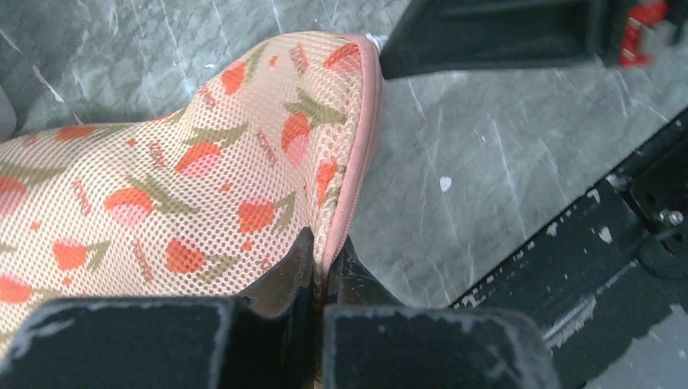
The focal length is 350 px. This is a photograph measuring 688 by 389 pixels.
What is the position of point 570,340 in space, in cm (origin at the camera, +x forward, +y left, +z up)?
(25.9, -17.0, -10.8)

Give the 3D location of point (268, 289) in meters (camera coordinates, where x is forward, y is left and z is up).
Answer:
(0.084, 0.018, -0.022)

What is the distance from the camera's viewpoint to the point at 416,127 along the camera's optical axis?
0.826ft

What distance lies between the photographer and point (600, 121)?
0.258 metres

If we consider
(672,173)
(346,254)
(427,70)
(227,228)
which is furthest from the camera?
(672,173)

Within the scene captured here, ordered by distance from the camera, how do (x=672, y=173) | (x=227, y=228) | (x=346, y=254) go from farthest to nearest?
(x=672, y=173), (x=227, y=228), (x=346, y=254)

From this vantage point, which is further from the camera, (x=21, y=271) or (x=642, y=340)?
(x=642, y=340)

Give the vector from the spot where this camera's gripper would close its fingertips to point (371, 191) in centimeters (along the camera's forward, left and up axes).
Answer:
(10.3, -2.7, 2.1)

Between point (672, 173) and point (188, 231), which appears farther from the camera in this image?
point (672, 173)

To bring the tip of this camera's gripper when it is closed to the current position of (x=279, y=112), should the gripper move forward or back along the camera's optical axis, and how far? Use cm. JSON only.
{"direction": "forward", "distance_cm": 2.2}

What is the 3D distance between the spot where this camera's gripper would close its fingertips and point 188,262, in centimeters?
7.7

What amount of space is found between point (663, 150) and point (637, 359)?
0.159 meters

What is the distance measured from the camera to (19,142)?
211 mm

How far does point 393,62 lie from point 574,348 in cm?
25.4

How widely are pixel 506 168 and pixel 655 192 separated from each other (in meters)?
0.111

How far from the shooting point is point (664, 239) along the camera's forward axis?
0.257 m

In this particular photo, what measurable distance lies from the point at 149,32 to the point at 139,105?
51 millimetres

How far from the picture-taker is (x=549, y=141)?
25.7 cm

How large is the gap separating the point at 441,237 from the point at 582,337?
5.16 inches

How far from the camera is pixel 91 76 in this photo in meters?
0.239

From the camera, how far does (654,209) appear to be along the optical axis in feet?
0.837

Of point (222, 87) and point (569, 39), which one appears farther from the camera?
point (222, 87)

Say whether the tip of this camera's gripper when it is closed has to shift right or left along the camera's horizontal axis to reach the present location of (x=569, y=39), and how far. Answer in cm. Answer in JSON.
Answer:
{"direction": "right", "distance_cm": 8.6}

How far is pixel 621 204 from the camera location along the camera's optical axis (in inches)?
10.24

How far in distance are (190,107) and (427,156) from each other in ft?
0.526

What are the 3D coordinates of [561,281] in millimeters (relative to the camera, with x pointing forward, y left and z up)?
(261, -164, -64)

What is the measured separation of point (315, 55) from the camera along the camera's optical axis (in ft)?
0.484
